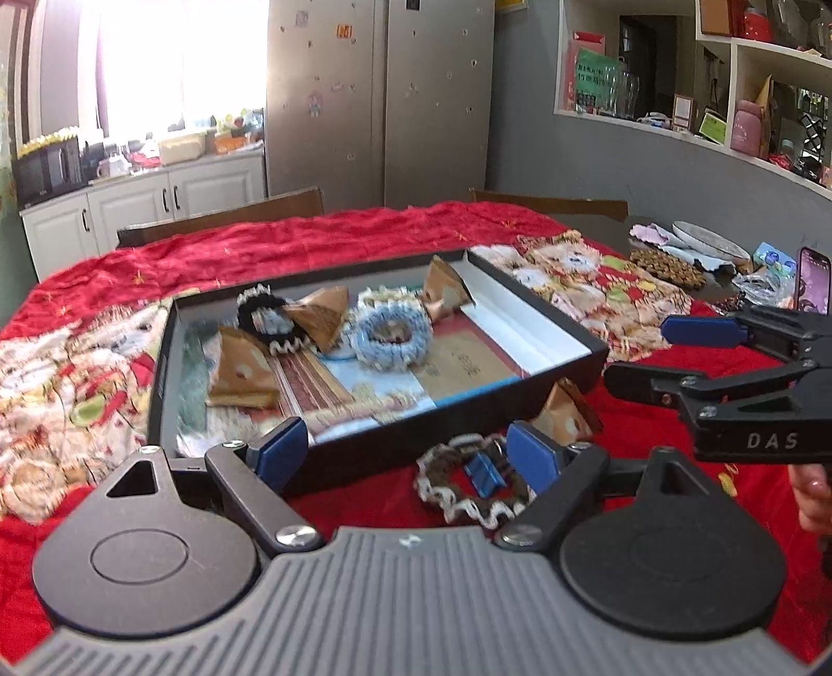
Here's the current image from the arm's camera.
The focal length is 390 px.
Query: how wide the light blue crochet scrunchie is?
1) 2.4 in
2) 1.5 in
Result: 1
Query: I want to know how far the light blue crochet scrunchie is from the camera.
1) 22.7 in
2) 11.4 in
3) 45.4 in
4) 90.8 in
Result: 2
